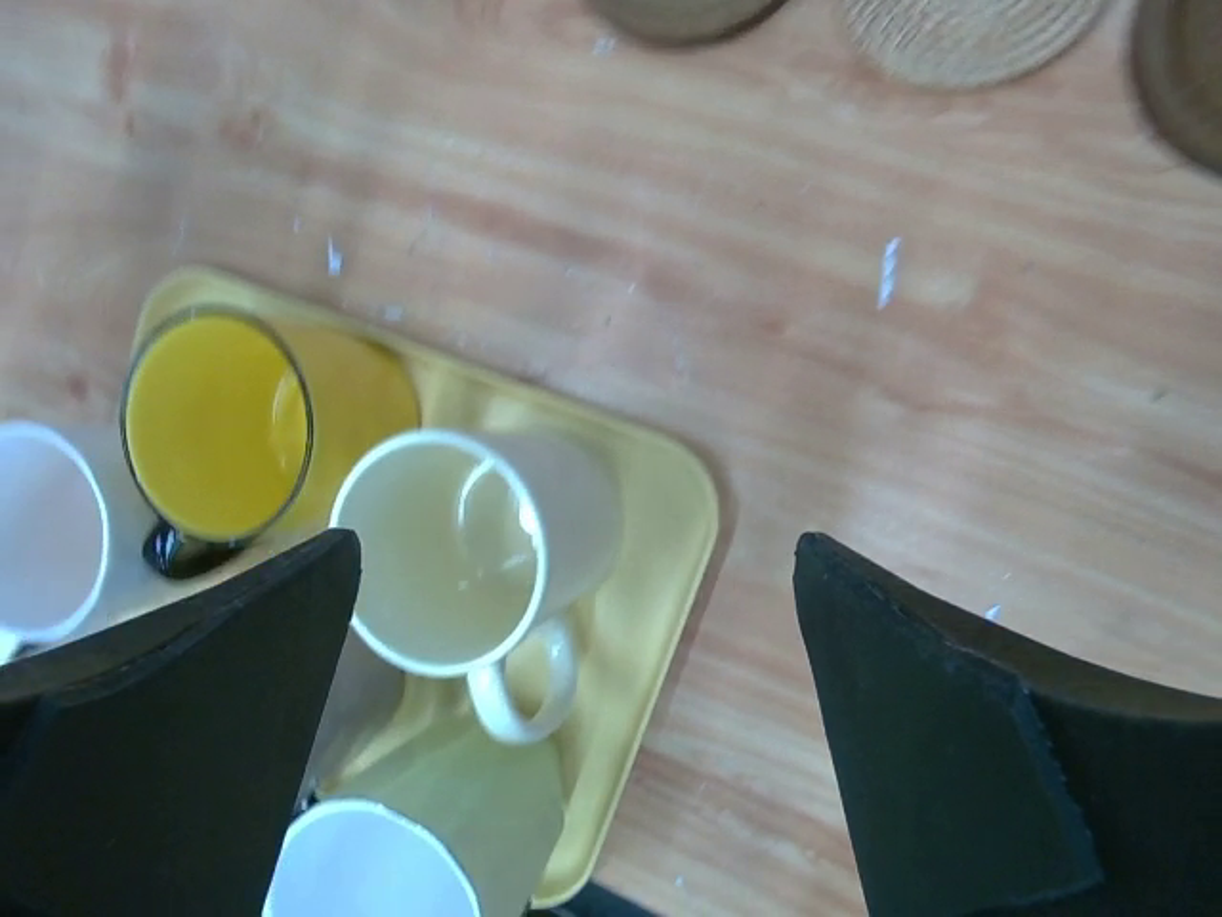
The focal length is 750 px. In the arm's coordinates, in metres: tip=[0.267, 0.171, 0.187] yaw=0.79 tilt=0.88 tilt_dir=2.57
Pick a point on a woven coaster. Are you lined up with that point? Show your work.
Woven coaster: at (930, 42)
Where the gripper would land if lowered straight down: (688, 495)
Offset right in the image ≈ 0.095 m
Offset up in the image ≈ 0.176 m
Image right, in the arm's axes = (cos(yaw), sin(yaw)) = (cos(0.79), sin(0.79)) = (0.704, 0.710)
Image up, in the arm's axes = (-sin(yaw), cos(yaw)) = (-0.710, 0.704)
Move = offset right * image right + offset up * image up = 0.095 * (0.704, 0.710) + 0.176 * (-0.710, 0.704) = (-0.058, 0.191) m
Target = tip + move = (0.267, 0.171) + (-0.058, 0.191) = (0.209, 0.362) m
Distance to move = sqrt((-0.058)^2 + 0.191^2) = 0.200 m
Lined up (within 0.02 m)? 0.200 >= 0.02, so no
